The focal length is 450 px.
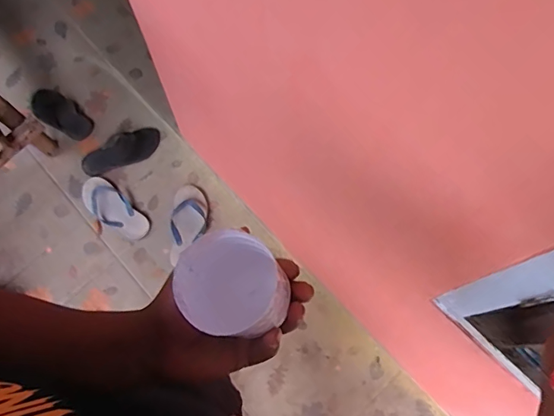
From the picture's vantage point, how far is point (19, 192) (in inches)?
53.95

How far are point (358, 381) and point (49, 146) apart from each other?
114.9cm

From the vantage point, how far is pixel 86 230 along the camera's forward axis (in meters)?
1.362

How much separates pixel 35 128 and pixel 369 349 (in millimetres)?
1109

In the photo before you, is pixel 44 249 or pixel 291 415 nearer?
pixel 291 415

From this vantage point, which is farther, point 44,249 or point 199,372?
point 44,249

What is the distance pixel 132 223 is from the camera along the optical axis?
1319 millimetres

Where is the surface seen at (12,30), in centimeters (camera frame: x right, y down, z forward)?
(-94.0, -63.2, 156.7)

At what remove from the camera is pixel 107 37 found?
1.528 meters

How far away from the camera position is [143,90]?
146.5cm

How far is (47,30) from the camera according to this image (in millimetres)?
1538

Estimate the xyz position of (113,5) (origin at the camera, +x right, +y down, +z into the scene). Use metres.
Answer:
(-0.567, -0.701, 1.532)

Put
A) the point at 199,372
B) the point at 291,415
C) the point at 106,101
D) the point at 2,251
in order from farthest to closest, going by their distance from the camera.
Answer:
the point at 106,101, the point at 2,251, the point at 291,415, the point at 199,372

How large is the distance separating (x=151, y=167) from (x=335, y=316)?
0.721 metres

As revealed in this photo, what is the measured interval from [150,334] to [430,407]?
1.056 m

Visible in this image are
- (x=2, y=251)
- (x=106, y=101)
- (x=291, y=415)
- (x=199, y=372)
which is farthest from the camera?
(x=106, y=101)

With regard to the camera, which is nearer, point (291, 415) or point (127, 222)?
point (291, 415)

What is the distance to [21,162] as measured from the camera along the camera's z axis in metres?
1.398

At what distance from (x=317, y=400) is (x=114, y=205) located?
80.2cm

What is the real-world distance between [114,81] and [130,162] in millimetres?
303

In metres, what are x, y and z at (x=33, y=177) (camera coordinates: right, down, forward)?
(-0.774, -0.095, 1.401)

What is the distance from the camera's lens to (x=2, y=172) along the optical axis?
4.509 feet

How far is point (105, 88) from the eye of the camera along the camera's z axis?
1472 millimetres
